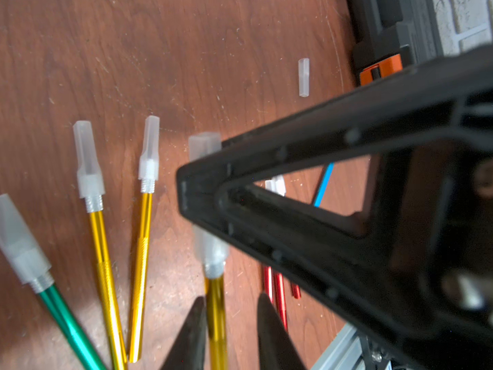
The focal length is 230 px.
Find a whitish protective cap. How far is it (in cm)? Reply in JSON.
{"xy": [90, 174], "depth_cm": 12.9}
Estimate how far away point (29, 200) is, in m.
0.120
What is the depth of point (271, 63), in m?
0.252
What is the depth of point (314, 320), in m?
0.249
